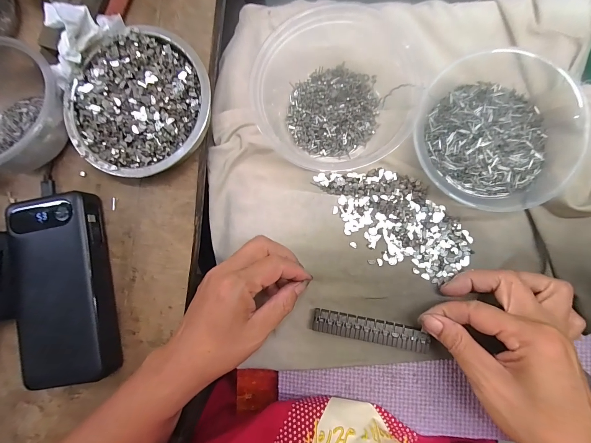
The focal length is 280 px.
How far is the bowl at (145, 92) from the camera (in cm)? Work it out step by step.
Edge pixels: (136, 24), (136, 178)
True span: about 13.1 cm
Span in the image = 178 - 24 = 154 px
Distance from the camera = focal length * true span / span in the image = 280 * 13.1 / 154 = 23.8 cm
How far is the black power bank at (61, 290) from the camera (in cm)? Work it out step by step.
Edge pixels: (42, 197), (68, 385)
True span: about 16.2 cm
Span in the image = sqrt((68 - 42)^2 + (385 - 197)^2) = 190 px
Distance from the camera = focal length * true span / span in the image = 280 * 16.2 / 190 = 23.9 cm
